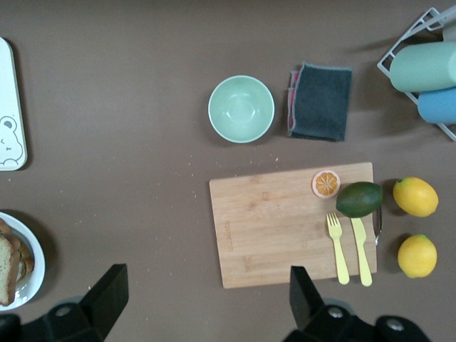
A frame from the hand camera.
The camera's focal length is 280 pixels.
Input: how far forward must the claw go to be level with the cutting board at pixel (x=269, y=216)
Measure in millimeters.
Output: 394 millimeters ahead.
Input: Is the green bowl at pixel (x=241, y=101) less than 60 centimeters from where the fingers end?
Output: Yep.
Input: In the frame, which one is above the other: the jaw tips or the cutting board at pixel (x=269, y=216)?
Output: In the frame, the cutting board at pixel (x=269, y=216) is above the jaw tips.
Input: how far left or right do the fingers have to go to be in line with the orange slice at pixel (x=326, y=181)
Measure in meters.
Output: About 0.207 meters right.
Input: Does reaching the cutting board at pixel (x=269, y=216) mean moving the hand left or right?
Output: Right.
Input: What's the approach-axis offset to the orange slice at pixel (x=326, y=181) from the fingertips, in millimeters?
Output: Roughly 384 millimeters.
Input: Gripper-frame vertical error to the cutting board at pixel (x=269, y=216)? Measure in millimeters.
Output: Go 78 millimeters down.
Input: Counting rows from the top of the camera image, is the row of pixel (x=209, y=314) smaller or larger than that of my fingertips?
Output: The row number is larger for pixel (x=209, y=314).
